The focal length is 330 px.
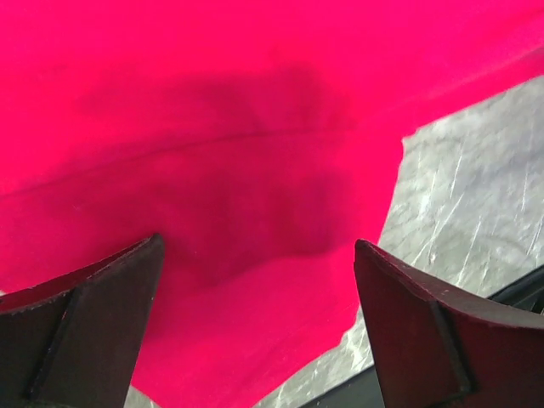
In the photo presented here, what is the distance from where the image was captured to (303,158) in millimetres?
173

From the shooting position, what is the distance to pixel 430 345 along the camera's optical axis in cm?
7.7

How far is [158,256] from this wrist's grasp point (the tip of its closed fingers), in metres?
0.043

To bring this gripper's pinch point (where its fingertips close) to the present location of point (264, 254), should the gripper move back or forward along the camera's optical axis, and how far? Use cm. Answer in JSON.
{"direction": "forward", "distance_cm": 3.0}

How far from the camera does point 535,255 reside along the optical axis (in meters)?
0.330

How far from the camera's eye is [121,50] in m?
0.125

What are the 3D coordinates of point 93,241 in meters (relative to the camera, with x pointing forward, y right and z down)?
(0.140, -0.075, 0.015)

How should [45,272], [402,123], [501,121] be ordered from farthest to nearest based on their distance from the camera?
[501,121]
[402,123]
[45,272]

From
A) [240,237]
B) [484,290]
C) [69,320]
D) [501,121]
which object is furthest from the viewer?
[484,290]

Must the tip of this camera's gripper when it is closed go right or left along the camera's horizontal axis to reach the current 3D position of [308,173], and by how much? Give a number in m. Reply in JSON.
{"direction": "right", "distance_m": 0.026}

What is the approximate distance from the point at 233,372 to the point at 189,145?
0.437 ft

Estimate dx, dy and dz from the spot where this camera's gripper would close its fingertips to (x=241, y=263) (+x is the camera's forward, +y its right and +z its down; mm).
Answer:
(25, -9, 12)

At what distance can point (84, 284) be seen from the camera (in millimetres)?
91

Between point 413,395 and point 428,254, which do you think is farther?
point 428,254

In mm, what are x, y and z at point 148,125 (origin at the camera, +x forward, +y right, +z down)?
(136, -50, -33)

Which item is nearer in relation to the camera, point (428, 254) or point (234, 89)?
point (234, 89)

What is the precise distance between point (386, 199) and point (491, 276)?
0.173 metres

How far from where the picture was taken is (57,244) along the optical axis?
13.4 cm

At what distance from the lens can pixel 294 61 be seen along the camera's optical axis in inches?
6.18

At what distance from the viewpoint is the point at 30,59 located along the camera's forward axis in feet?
0.374

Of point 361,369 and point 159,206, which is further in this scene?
point 361,369

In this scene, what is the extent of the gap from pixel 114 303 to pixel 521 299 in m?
0.379

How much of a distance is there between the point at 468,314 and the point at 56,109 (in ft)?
0.470

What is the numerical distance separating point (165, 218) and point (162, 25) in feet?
0.261

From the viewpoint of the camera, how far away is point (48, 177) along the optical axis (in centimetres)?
12.6

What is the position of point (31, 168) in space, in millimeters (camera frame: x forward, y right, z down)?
(123, -89, -14)

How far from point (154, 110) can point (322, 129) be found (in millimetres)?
84
